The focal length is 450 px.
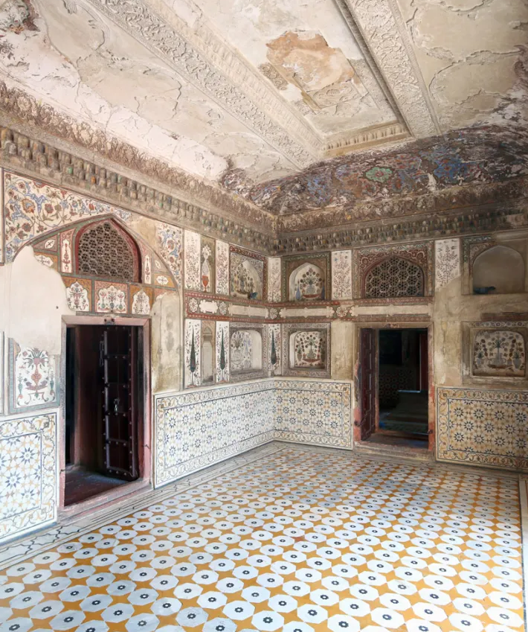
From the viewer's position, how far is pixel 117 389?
15.2 feet

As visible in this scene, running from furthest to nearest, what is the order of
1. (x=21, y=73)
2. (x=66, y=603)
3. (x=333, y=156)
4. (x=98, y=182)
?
(x=333, y=156) → (x=98, y=182) → (x=21, y=73) → (x=66, y=603)

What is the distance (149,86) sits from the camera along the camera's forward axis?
342 centimetres

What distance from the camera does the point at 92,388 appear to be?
5.13 meters

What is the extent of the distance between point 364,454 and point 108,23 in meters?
5.27

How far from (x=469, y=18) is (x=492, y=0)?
178mm

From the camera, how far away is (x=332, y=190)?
567 cm

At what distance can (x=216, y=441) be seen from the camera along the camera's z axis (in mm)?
5267

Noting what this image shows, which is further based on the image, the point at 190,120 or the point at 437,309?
the point at 437,309

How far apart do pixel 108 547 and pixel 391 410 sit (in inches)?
280

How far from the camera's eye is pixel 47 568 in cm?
289

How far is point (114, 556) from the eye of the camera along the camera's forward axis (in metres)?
3.06

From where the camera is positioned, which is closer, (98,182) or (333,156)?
(98,182)

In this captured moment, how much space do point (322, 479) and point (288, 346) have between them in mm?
2202

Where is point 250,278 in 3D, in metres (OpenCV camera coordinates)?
(-0.18, -0.52, 6.31)

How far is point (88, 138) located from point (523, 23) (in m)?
3.22

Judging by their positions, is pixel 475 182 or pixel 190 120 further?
pixel 475 182

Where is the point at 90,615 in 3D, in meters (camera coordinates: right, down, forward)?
(-0.94, 1.63, 2.39)

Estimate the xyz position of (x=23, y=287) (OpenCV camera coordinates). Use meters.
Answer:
(-1.82, -0.21, 3.36)

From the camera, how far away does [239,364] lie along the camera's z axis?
594 centimetres

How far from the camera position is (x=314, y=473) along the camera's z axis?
198 inches

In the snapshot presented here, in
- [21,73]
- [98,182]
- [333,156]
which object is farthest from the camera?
[333,156]

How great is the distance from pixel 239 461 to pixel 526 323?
3689mm
